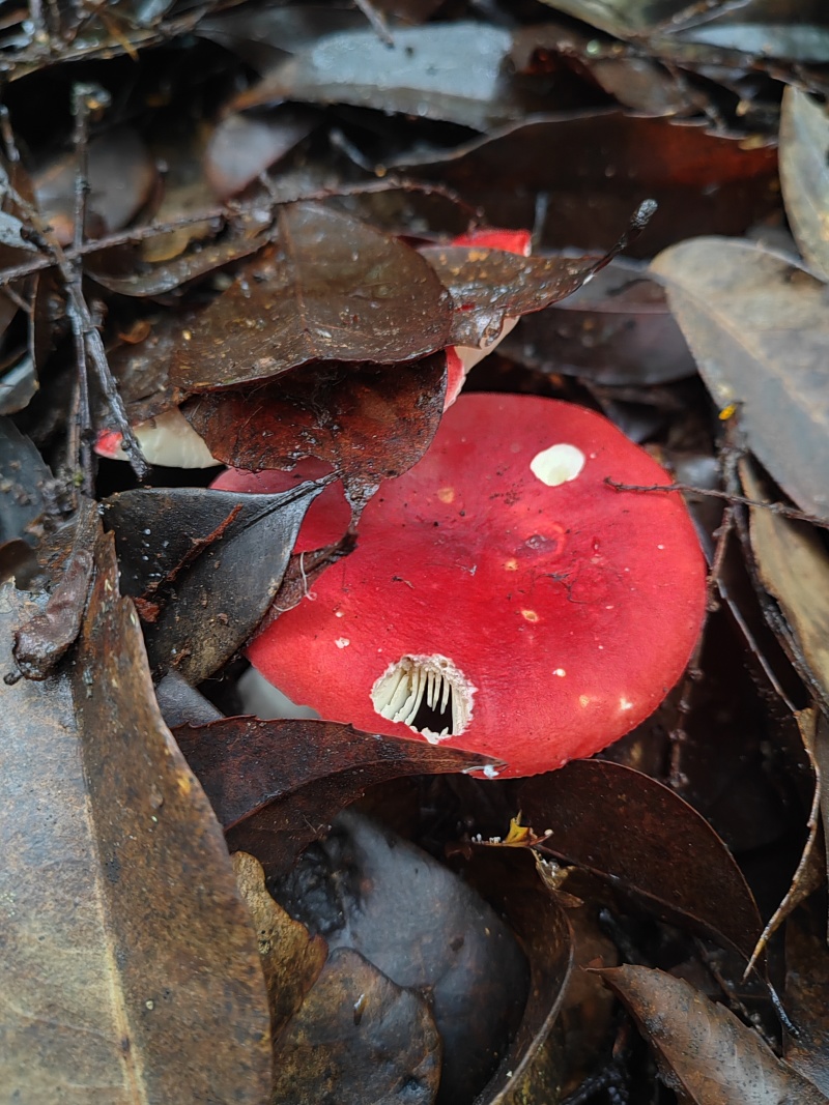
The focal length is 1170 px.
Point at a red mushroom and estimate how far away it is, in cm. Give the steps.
Pixel: (497, 590)
Edge pixels: (252, 660), (693, 533)
Size in the image = sqrt((693 - 252)^2 + (660 - 533)^2) = 459 px
Actual size ≈ 7.5 cm
Distance = focal length * actual size / size in the image = 1170 * 7.5 / 459 = 19.1 cm
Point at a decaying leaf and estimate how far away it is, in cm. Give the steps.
Pixel: (297, 777)
Edge pixels: (202, 786), (485, 757)
Size in the image = sqrt((485 - 202)^2 + (786 - 757)^2) = 284 px
Actual size ≈ 4.1 cm
Distance = focal length * actual size / size in the image = 1170 * 4.1 / 284 = 16.9 cm
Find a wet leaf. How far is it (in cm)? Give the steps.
Pixel: (608, 177)
Edge pixels: (390, 164), (777, 186)
Size in the image = sqrt((777 - 390)^2 + (186 - 164)^2) = 388 px
Actual size ≈ 8.3 cm
Distance = focal length * actual size / size in the image = 1170 * 8.3 / 388 = 25.0 cm
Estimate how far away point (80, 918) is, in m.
0.15
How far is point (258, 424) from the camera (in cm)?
18.6
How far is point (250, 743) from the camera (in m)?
0.17
